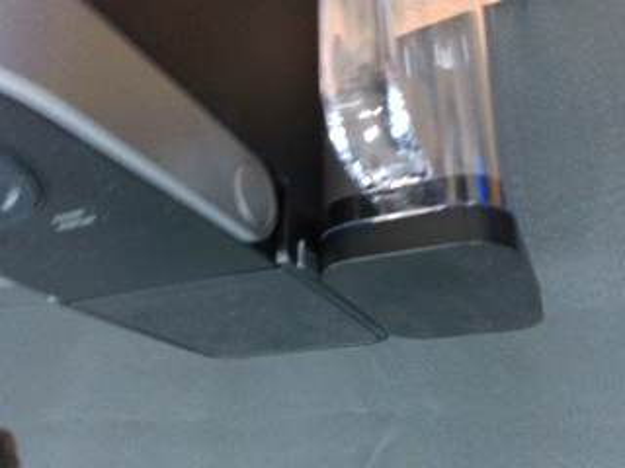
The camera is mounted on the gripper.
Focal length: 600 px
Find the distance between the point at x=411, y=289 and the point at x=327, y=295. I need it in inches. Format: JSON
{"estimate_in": 1.4}

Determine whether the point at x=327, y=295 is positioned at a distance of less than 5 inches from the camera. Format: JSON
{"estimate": false}

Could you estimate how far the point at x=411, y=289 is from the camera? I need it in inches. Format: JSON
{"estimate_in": 9.9}

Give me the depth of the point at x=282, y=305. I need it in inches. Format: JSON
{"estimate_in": 10.6}

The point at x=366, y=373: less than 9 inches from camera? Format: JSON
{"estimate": false}

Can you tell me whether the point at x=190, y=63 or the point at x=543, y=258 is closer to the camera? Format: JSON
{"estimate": "point at x=190, y=63"}

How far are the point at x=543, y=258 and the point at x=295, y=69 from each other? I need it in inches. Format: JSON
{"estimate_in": 9.3}

